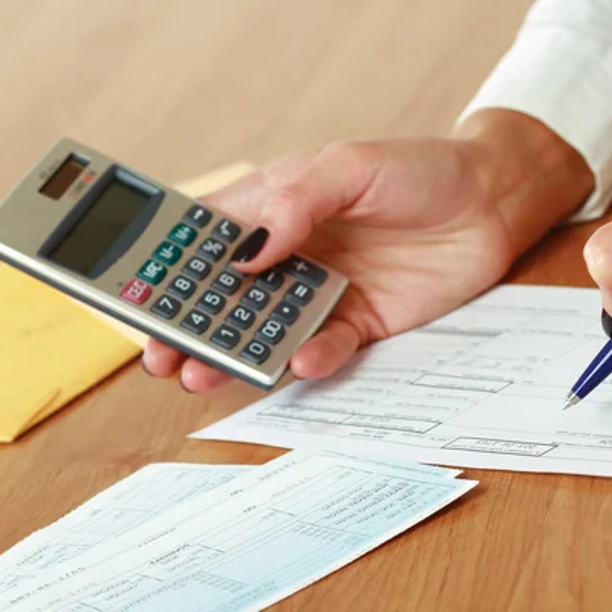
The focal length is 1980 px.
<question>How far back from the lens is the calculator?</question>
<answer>27.7 inches.</answer>
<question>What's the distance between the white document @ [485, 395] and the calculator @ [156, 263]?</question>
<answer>5.3 inches.</answer>
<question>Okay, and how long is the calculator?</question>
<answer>4.7 inches.</answer>
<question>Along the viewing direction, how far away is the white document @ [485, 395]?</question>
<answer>25.6 inches.</answer>
